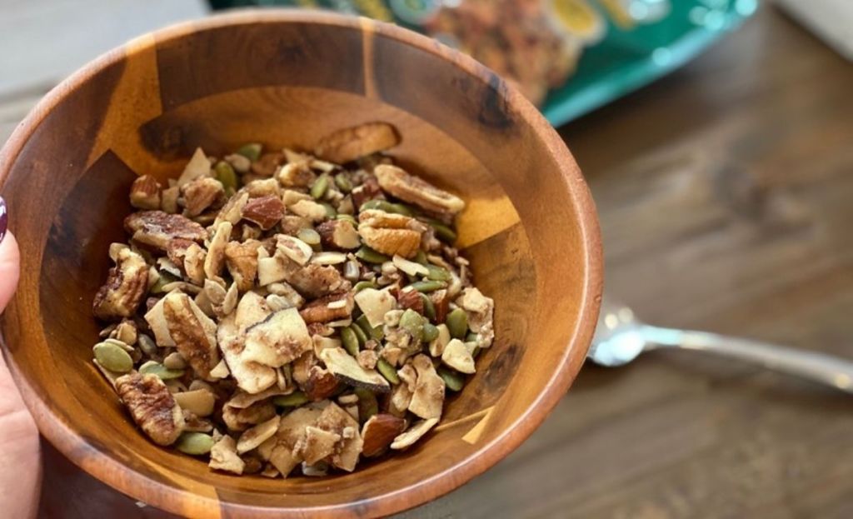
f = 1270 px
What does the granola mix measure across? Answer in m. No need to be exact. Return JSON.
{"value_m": 0.10}
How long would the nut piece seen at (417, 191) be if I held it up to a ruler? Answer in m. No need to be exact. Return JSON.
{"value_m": 0.03}
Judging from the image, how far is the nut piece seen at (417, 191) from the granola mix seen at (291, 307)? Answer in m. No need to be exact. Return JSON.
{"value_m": 0.05}
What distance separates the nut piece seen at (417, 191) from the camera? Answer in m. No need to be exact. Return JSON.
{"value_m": 0.37}
